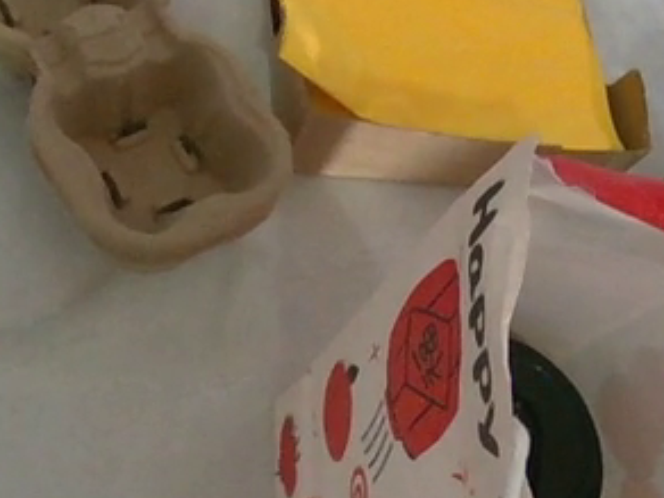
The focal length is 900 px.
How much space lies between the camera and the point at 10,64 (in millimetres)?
407

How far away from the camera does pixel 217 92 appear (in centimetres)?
42.7

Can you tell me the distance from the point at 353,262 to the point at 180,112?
0.119 meters

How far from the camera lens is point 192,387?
42.3cm

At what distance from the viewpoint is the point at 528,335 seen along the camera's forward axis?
35.2cm

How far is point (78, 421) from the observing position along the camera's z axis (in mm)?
401

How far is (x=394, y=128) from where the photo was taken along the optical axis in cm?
45.1

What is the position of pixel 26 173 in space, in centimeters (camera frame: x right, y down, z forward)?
(-14.8, -3.7, 43.7)

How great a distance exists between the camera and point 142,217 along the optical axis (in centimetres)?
42.8

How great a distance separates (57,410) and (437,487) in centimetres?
22.0

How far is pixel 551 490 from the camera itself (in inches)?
12.39

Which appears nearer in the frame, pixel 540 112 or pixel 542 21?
pixel 540 112

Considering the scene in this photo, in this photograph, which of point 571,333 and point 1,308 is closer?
point 571,333

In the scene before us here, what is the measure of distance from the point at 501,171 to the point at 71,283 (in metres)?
0.267

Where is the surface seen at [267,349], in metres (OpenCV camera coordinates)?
(-0.032, 0.049, 0.442)

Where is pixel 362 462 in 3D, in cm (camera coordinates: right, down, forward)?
(1.0, 7.0, 29.4)

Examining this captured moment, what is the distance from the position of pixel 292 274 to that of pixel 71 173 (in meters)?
0.130

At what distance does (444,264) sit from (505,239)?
48mm

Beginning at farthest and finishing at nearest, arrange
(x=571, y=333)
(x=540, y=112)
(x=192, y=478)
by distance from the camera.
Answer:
(x=540, y=112), (x=192, y=478), (x=571, y=333)

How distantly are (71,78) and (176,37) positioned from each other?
0.179ft

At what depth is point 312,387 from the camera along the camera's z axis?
367mm

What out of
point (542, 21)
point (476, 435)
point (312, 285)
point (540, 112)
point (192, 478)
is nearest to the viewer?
point (476, 435)

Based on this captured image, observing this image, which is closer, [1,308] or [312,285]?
[1,308]
